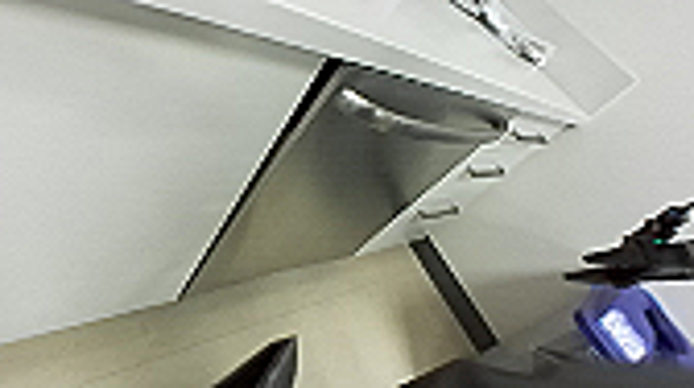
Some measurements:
What's the depth to the spot at (675, 274)?
roughly 0.59 m
How far away does the spot at (456, 332) sit from the point where this was shot?
roughly 1.60 m
In this image, is the spot at (551, 150) over 1.8 m away from the camera?
no
What distance is the spot at (617, 105) from the camera at?
roughly 1.11 m
At what distance from the camera does the spot at (555, 51) appear?
roughly 1.21 m
Estimate the camera's range to the spot at (576, 142).
roughly 1.19 m
Work out how far the spot at (617, 105) is from the spot at (563, 196).
roughly 0.31 m
Guess how far the spot at (563, 196) is from the lens.
roughly 1.22 m
